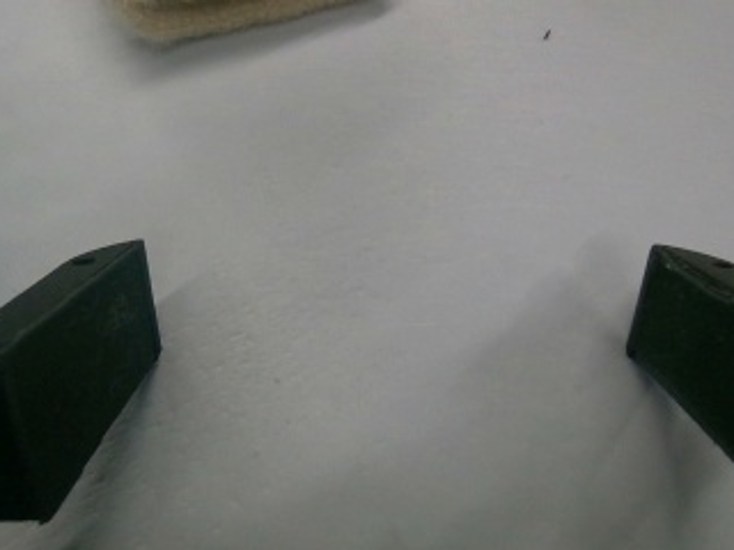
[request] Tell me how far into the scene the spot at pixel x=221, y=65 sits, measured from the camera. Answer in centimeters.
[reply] 12.8 cm
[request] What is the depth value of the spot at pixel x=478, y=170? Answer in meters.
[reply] 0.118 m
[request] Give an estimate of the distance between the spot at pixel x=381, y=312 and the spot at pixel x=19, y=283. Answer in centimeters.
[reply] 7.5 cm
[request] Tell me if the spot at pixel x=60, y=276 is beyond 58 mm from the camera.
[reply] yes
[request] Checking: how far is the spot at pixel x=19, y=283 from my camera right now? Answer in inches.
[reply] 4.0 in
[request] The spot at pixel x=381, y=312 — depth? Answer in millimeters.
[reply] 102 mm
